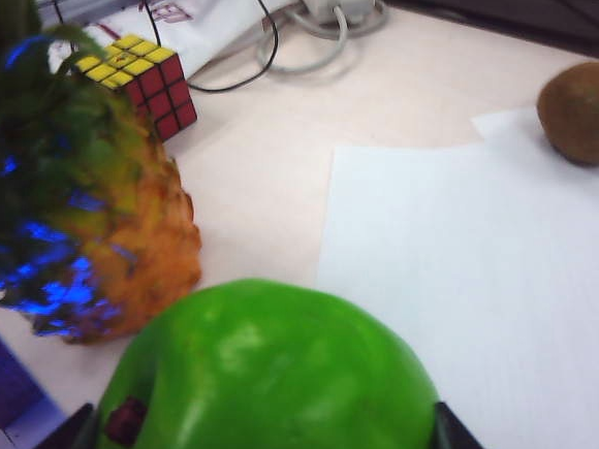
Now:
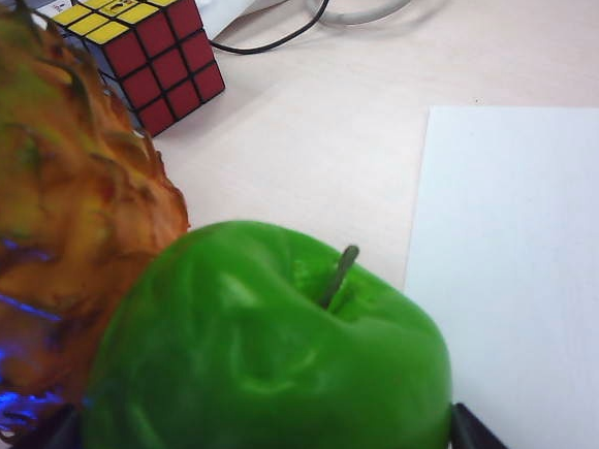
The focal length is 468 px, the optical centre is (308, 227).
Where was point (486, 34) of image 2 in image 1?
[384, 89]
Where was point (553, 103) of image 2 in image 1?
[419, 141]
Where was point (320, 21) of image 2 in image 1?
[268, 71]
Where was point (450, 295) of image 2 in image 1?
[347, 258]
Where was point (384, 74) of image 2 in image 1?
[313, 115]
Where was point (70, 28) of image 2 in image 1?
[87, 74]
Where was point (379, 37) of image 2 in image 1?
[311, 85]
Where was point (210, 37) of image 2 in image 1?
[187, 80]
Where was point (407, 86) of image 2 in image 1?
[328, 124]
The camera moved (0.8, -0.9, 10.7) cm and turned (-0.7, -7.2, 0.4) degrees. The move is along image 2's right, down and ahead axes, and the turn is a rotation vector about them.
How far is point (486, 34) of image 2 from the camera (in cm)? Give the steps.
Match in image 1: (384, 89)
Lens distortion: small
With the camera's turn undone = (384, 89) rotated by (0.7, 7.2, -0.4) degrees = (445, 78)
Parallax in y = 78 - 34 = 44 px
Pixels from centre = 78 - 227 = -149 px
Depth = (focal length * move down - pixels from centre * move ahead) / parallax = (468 * (-0.9) - (-149) * 10.7) / 44 = (-421.2 - (-1594.3)) / 44 = 1173.1 / 44 = 26.7 cm
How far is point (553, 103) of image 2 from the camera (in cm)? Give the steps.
Match in image 1: (419, 141)
Lens distortion: small
With the camera's turn undone = (419, 141) rotated by (0.7, 7.2, -0.4) degrees = (483, 131)
Parallax in x = 483 - 553 = -70 px
Pixels from centre = 483 - 308 = 175 px
Depth = (focal length * move right - pixels from centre * move ahead) / parallax = (468 * 0.8 - 175 * 10.7) / (-70) = (374.4 - 1872.5) / (-70) = -1498.1 / (-70) = 21.4 cm
